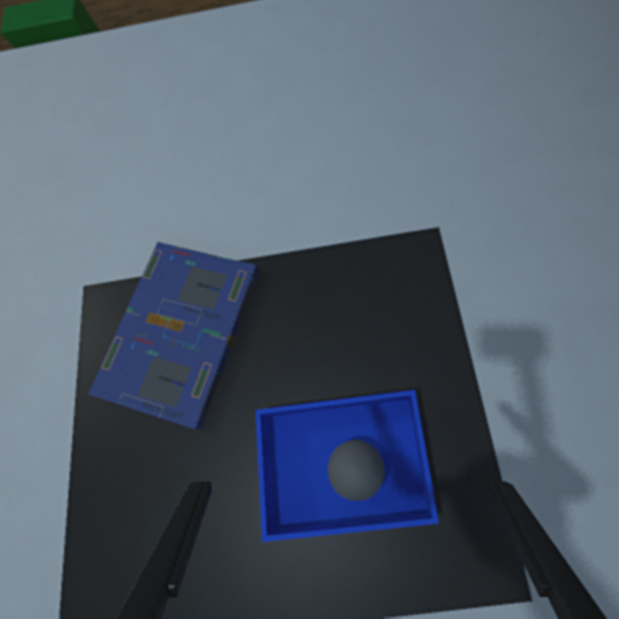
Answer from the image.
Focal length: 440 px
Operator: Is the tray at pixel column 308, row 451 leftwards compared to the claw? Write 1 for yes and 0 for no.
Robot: 1
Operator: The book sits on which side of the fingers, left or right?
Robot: Left
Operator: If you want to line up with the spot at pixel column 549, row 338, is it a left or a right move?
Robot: Right
